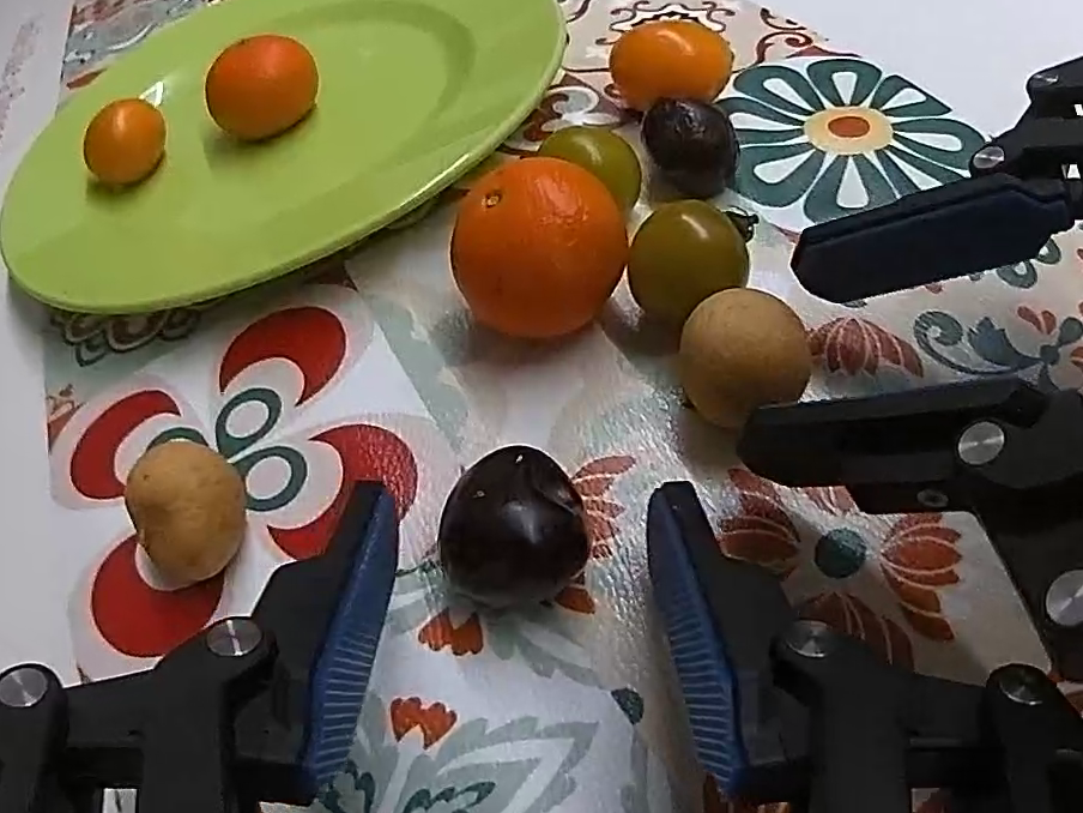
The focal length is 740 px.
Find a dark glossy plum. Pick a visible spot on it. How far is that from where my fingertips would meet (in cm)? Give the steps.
Where the fingertips would meet: at (520, 504), depth ≈ 13.1 cm
Dark glossy plum: at (513, 525), depth ≈ 11.6 cm
Forward = object depth - fingertip depth = 11.6 - 13.1 = -1.5 cm
Right of the fingertips ≈ -0.1 cm
Down from the fingertips ≈ 0.0 cm
Total distance = sqrt(forward^2 + right^2 + down^2) = sqrt((-1.5)^2 + (-0.1)^2 + 0.0^2) = 1.5 cm
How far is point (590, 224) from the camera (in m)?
0.149
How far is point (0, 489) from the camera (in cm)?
16.2
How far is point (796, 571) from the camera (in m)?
0.123
